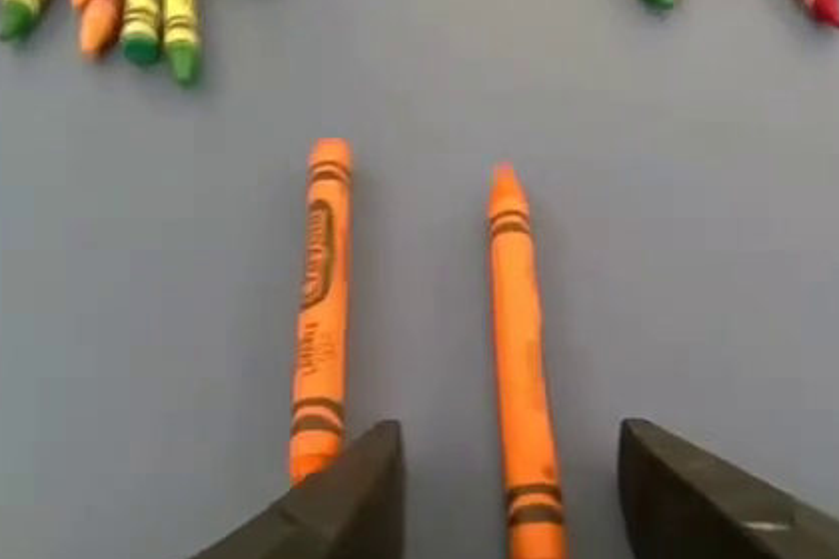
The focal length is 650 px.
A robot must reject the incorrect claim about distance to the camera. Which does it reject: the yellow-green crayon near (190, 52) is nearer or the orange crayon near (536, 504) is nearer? The yellow-green crayon is nearer.
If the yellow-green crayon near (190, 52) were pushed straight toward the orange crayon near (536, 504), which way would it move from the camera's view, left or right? Right.
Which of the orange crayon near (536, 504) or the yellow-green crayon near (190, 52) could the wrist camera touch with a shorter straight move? The orange crayon.
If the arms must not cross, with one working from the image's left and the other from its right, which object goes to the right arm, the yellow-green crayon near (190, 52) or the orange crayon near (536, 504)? The orange crayon.
